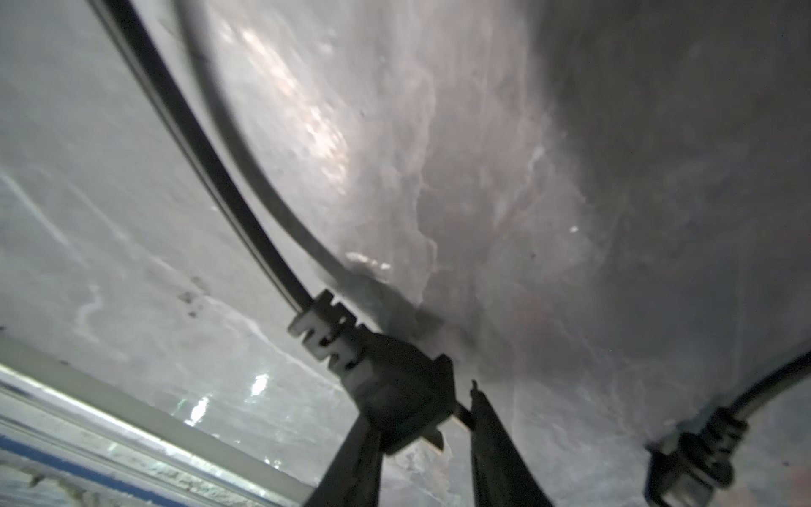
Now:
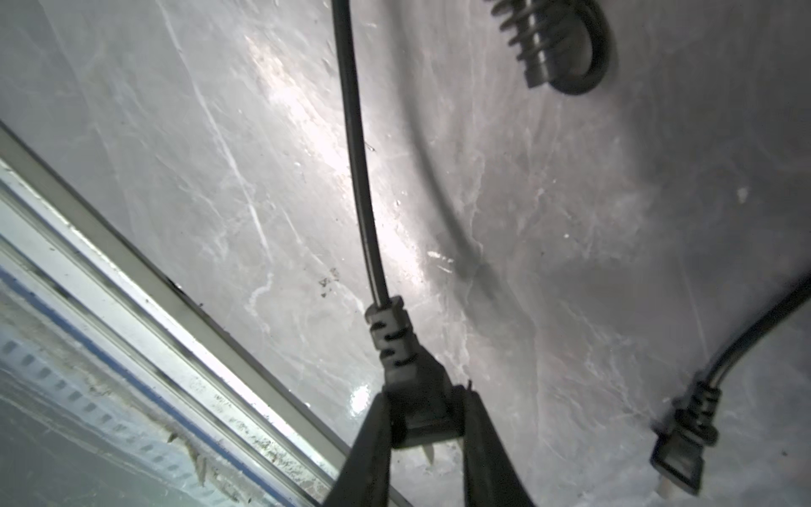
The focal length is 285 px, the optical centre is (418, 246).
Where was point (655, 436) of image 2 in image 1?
[648, 455]
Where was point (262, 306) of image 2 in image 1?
[101, 329]
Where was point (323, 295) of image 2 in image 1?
[192, 315]
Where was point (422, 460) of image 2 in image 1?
hidden
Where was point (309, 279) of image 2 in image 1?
[161, 293]
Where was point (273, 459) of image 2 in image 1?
[188, 487]
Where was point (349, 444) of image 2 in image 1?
[280, 469]
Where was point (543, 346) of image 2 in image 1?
[523, 372]
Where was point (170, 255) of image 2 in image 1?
out of view
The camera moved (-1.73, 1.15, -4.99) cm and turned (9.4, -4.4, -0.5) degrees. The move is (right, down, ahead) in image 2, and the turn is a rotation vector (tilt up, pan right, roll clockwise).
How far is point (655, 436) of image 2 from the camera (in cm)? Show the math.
Match in image 1: (648, 455)
Lens distortion: small, but non-square pixels can throw off triangulation
Depth by eye ≈ 15.4 cm
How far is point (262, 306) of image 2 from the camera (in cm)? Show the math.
Match in image 1: (101, 329)
Lens distortion: small
Without the rotation = (101, 329) rotated by (-9.4, 4.4, 0.5) degrees = (129, 371)
Parallax in x = 129 - 262 = -133 px
Pixels from centre = 129 - 418 = -289 px
Depth = (focal length × move right - pixels from centre × move ahead) / parallax = (285 × (-1.73) - (-289) × (-4.99)) / (-133) = (-493.05 - 1442.11) / (-133) = -1935.16 / (-133) = 14.6 cm
